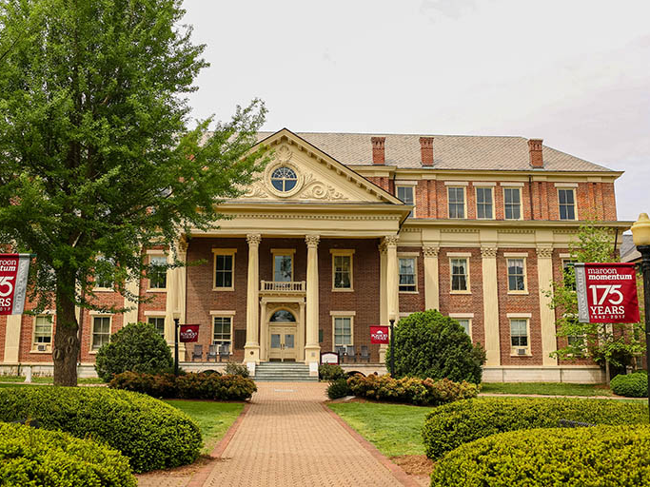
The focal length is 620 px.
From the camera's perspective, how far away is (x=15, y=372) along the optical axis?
36.1 metres

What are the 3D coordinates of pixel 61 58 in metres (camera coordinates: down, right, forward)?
(-5.19, -7.39, 17.03)

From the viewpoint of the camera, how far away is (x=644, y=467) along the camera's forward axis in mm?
6089

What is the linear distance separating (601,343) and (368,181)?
52.2ft

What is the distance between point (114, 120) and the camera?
54.3 ft

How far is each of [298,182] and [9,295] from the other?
27.0 metres

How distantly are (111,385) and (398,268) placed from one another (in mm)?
21588

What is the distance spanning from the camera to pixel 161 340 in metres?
26.8

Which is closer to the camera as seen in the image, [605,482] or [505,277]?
[605,482]

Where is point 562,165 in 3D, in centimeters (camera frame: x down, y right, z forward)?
(-519, 1591, 4223)

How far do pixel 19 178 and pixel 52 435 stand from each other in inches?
390

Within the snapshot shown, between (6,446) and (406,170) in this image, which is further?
(406,170)

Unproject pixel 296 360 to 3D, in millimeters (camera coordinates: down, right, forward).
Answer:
(7102, -1748, 37647)

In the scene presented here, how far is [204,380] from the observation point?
2221 centimetres

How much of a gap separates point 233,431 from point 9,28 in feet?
37.3

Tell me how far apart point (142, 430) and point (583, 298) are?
25.5 ft

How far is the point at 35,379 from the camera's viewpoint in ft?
108

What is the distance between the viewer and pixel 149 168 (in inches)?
665

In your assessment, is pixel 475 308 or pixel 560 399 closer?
pixel 560 399

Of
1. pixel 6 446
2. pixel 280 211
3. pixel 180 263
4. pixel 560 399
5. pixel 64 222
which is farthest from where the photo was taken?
pixel 280 211

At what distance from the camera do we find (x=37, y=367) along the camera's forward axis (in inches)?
1431

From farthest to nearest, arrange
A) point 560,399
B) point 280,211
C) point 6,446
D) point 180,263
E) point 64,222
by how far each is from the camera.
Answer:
point 280,211 → point 180,263 → point 64,222 → point 560,399 → point 6,446

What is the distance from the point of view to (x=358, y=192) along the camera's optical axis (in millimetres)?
36476
